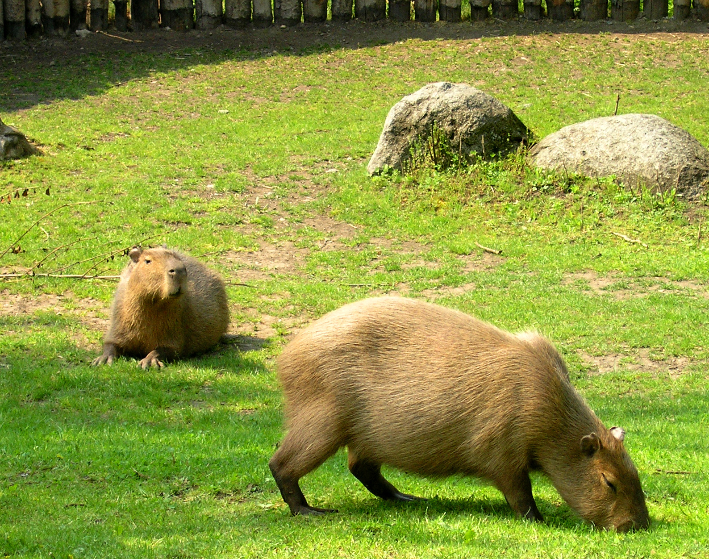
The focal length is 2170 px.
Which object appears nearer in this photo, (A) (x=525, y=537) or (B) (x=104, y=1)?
(A) (x=525, y=537)

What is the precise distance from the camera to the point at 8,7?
37.0 m

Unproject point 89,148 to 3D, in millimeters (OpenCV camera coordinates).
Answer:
(-3697, -1838, 30284)

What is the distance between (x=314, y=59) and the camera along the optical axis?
37222 millimetres

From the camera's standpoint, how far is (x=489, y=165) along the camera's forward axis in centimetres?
2849

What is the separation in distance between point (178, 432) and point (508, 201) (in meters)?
12.9

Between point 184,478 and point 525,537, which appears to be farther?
point 184,478

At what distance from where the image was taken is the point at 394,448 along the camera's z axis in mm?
11309

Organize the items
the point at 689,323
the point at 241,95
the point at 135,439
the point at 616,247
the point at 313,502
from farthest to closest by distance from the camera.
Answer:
the point at 241,95 → the point at 616,247 → the point at 689,323 → the point at 135,439 → the point at 313,502

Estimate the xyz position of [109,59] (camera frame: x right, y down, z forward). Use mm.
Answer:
(-4200, -3771, 37189)

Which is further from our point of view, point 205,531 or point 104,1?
point 104,1

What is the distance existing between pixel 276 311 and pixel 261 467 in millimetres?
8402

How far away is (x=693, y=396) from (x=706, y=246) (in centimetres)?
799

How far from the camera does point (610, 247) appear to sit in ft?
82.1

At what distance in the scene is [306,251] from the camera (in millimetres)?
24990

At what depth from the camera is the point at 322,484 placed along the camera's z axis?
13.1m

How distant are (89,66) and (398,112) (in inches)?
377

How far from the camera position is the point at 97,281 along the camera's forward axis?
23.0m

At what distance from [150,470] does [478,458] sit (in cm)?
273

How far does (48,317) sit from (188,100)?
550 inches

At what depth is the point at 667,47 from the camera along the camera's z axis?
3615cm

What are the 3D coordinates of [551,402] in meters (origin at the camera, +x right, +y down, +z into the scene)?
(1.02, 0.64, 11.22)

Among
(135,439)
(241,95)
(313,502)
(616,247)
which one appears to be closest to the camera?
(313,502)
